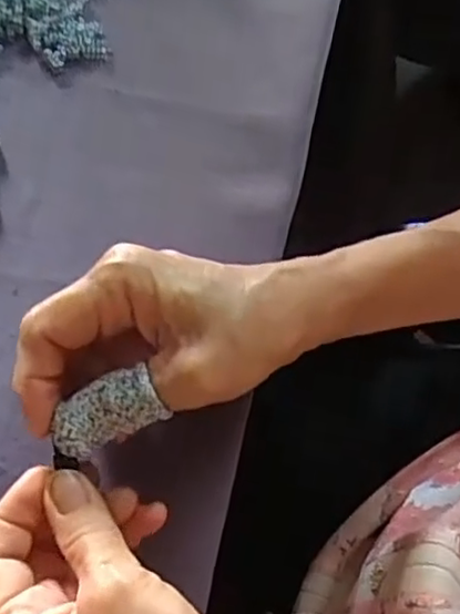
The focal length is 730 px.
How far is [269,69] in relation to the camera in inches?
16.27

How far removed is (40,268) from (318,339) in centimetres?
14.6

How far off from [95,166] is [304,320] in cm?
15.8

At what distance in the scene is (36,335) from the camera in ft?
0.839

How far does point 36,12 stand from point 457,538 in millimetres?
347

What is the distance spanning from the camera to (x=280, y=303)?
0.894 feet

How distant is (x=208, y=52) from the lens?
42.0 centimetres

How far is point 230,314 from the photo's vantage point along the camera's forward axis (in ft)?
0.863

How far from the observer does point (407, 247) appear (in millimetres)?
301

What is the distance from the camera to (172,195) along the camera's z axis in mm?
372

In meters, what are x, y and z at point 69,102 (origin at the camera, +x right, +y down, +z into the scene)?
(-0.085, -0.105, 0.397)

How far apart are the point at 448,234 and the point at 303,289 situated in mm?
71

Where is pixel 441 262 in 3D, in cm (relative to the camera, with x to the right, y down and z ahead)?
(8.5, -1.6, 30.0)

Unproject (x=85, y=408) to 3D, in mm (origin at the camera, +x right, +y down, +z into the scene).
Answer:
(-53, 38, 261)

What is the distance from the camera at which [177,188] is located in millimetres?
373

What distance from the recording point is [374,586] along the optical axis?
0.987ft
